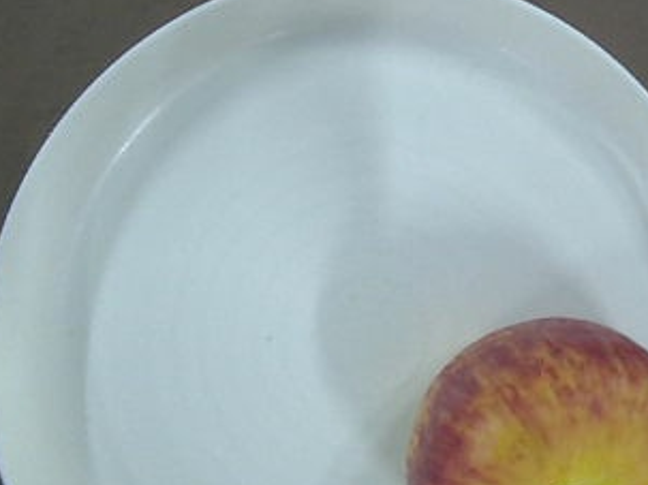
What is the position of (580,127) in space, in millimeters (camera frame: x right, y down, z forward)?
(65, -29, 245)

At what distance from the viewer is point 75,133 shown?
0.246 metres

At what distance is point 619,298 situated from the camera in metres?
0.248

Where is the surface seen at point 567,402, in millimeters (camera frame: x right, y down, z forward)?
(49, 33, 199)

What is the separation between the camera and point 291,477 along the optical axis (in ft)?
0.843

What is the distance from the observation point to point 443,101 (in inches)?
9.85

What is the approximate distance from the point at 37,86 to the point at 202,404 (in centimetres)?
9.3

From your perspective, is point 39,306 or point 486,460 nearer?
point 486,460

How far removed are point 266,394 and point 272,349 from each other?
12 millimetres

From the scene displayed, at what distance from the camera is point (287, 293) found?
25.7 cm

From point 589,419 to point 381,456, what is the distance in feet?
0.234

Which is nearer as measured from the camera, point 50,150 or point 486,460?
point 486,460

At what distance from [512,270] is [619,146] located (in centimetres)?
4.1

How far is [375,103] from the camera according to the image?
0.826ft

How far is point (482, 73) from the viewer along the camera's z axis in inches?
9.75

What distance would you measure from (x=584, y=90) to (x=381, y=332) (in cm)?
8.0

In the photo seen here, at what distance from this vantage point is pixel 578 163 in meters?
0.247

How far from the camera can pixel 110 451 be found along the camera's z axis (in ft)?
0.852

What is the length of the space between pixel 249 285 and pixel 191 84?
0.053 meters

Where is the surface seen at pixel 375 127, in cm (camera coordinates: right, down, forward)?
(1.3, -3.0, 25.3)
